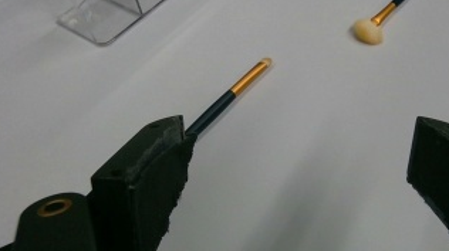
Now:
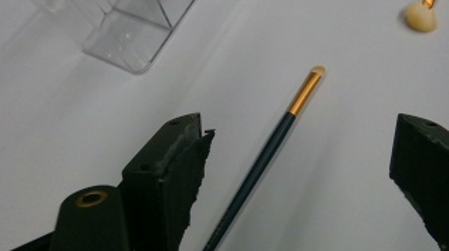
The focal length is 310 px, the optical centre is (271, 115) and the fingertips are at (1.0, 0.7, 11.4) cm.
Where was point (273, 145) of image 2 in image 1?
[208, 116]
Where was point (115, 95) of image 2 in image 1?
[75, 61]
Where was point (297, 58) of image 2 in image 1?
[249, 50]
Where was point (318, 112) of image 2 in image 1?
[261, 96]
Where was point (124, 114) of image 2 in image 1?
[78, 76]
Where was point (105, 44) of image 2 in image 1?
[79, 20]
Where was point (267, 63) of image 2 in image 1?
[222, 51]
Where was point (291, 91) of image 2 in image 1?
[240, 75]
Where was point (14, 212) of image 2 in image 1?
out of view
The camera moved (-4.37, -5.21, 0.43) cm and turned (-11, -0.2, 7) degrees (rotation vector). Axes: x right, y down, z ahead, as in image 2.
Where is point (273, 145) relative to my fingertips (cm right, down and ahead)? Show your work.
In image 1: (208, 116)
Lens distortion: small
Corrected for the turn = (208, 116) rotated by (11, 0.2, -7) degrees = (205, 64)
Shift in y = 64 − 145 = -81 px
Pixels from centre = 64 − 115 = -51 px
Depth = (focal length × move down − pixels from centre × move ahead) ÷ shift = (310 × (-5.21) − (-51) × 0.43) ÷ (-81) = (-1615.1 − (-21.93)) ÷ (-81) = -1593.17 ÷ (-81) = 19.7 cm
Right of the camera = (x − centre x) × depth ÷ focal length = (273 − 271) × 19.7 ÷ 310 = 0.1 cm
Down from the camera = (y − centre y) × depth ÷ focal length = (145 − 115) × 19.7 ÷ 310 = 1.9 cm
From the fingertips = (right, down, depth) − fingertips = (0.1, 1.9, 19.7) − (1.0, 0.7, 11.4) = (-0.9, 1.2, 8.3) cm
Would closing now pinch that exact spot? no
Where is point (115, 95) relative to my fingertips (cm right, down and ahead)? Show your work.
In image 1: (75, 61)
Lens distortion: small
Corrected for the turn = (75, 61) rotated by (11, 0.2, -7) degrees = (58, 23)
Shift in y = 23 − 95 = -72 px
Pixels from centre = 23 − 115 = -92 px
Depth = (focal length × move down − pixels from centre × move ahead) ÷ shift = (310 × (-5.21) − (-92) × 0.43) ÷ (-72) = (-1615.1 − (-39.56)) ÷ (-72) = -1575.54 ÷ (-72) = 21.9 cm
Right of the camera = (x − centre x) × depth ÷ focal length = (115 − 271) × 21.9 ÷ 310 = -11.0 cm
Down from the camera = (y − centre y) × depth ÷ focal length = (95 − 115) × 21.9 ÷ 310 = -1.4 cm
From the fingertips = (right, down, depth) − fingertips = (-11.0, -1.4, 21.9) − (1.0, 0.7, 11.4) = (-12.0, -2.1, 10.5) cm
Would closing now pinch that exact spot? no
